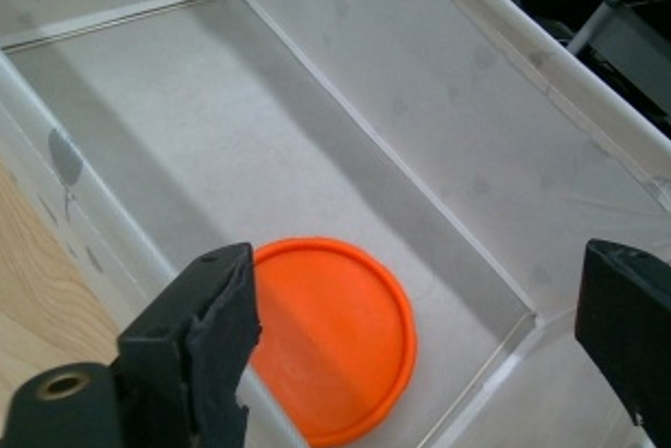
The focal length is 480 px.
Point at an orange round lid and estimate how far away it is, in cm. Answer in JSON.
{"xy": [333, 359], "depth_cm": 33.2}
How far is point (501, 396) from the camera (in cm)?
35.7
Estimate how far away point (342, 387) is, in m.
0.33
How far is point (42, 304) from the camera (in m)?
0.30
